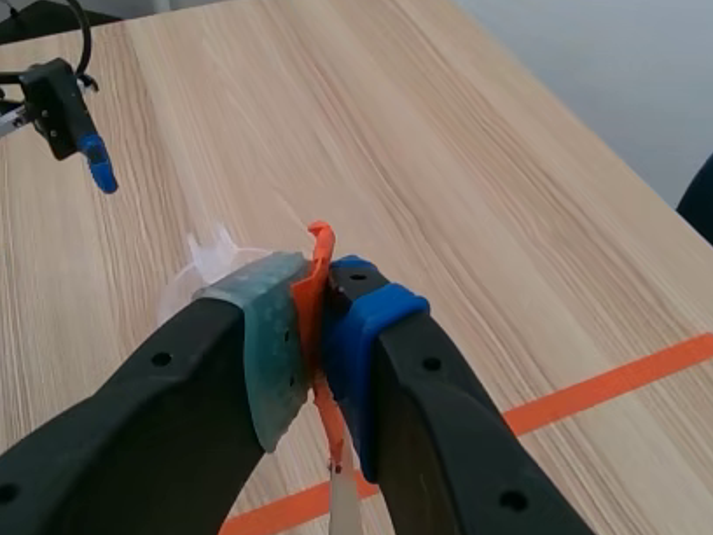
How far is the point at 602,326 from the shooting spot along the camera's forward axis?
522 mm

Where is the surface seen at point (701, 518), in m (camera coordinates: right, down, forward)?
(0.218, 0.159, 0.421)

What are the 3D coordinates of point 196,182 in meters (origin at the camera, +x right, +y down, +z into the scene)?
(-0.150, -0.079, 0.647)

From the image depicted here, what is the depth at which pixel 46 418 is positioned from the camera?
1.589ft

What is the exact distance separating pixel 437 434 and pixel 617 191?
0.601 metres

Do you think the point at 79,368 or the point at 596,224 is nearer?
the point at 79,368

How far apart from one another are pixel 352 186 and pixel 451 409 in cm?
56.5

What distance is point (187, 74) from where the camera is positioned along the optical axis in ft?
2.511

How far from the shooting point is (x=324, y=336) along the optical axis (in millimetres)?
122

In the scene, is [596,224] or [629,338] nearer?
[629,338]

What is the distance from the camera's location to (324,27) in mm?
828

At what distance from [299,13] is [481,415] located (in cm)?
84.5

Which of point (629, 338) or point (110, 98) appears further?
point (110, 98)

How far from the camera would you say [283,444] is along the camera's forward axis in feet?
1.523

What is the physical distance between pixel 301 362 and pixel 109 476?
5.3 centimetres

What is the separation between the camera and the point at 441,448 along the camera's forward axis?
7.4 centimetres

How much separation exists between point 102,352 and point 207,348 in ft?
1.524

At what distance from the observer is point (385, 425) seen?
3.89 inches

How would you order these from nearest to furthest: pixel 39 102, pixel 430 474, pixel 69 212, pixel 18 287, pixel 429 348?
pixel 430 474 → pixel 429 348 → pixel 39 102 → pixel 18 287 → pixel 69 212

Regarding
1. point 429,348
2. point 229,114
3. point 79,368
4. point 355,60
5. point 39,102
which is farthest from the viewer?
point 355,60

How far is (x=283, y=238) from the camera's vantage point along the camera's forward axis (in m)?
0.594

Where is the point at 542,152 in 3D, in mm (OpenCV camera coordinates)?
(182, -112, 664)

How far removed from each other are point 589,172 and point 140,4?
112.8 cm
